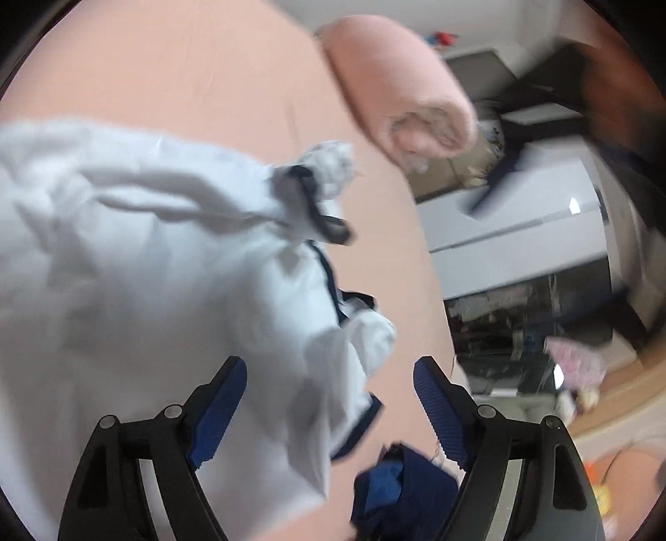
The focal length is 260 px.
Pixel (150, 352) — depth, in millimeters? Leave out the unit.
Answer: 123
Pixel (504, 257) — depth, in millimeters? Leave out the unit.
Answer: 1670
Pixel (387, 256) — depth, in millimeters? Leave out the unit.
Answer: 603
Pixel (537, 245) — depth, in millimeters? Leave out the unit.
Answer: 1527
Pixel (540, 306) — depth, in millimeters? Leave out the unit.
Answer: 1654
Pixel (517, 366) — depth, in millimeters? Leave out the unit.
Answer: 1854
